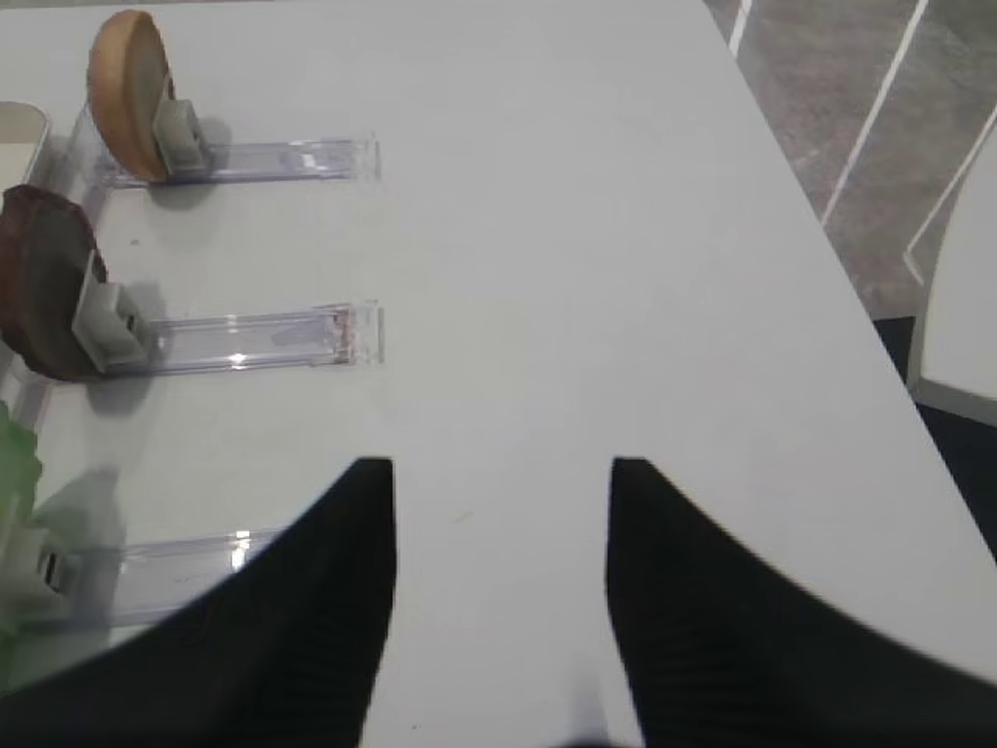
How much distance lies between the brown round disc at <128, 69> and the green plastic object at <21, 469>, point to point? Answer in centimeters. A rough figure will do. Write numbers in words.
Twenty-two centimetres

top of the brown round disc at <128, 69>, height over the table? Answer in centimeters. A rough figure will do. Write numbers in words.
Nine centimetres

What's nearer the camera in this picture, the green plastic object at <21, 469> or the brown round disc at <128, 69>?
The green plastic object

